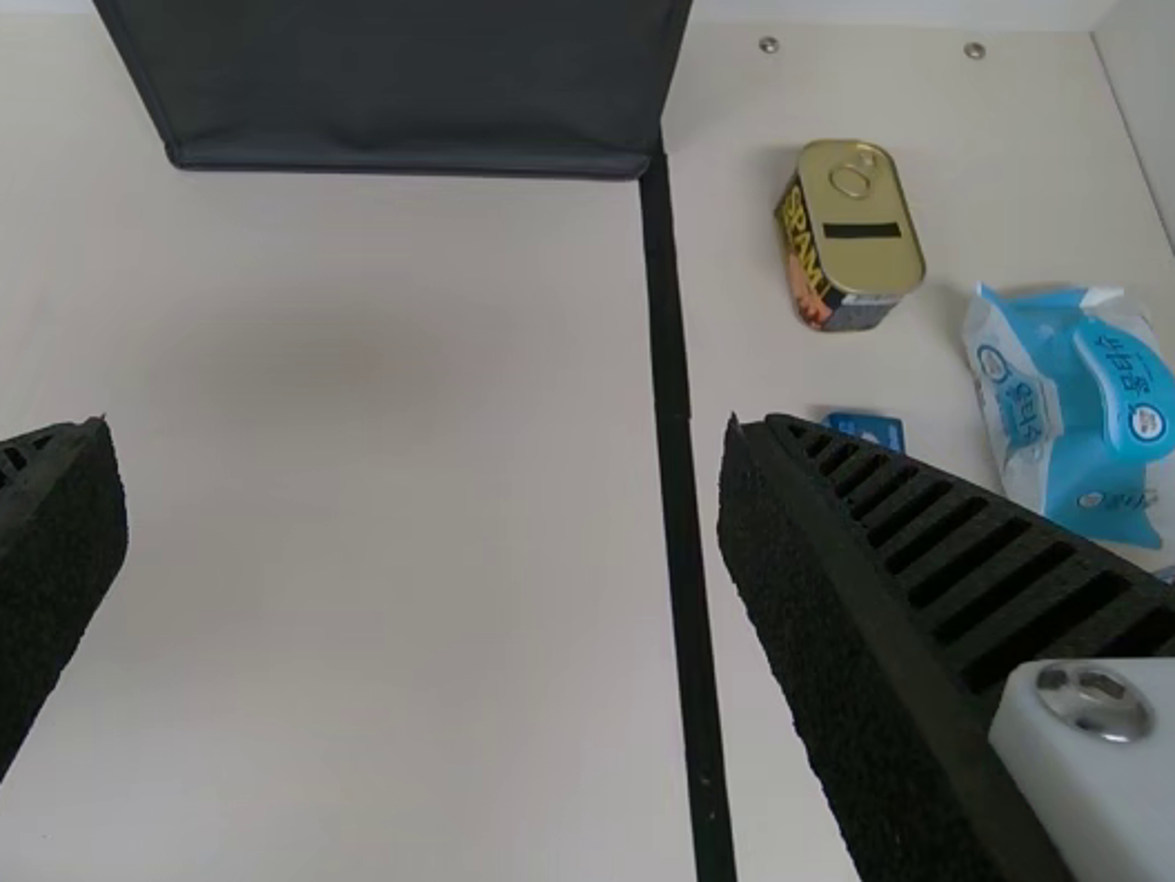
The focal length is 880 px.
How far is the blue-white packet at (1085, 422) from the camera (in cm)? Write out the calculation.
Actual size ~ 13.3 cm
Endpoints: (1053, 291), (1115, 542)
Apparent size = sqrt((1115 - 1053)**2 + (542 - 291)**2) = 259 px
Distance from the camera = focal length * actual size / apparent size = 880 * 13.3 / 259 = 45.2 cm
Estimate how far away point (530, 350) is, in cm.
48.5
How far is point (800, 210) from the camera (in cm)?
48.8
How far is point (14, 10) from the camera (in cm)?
58.1
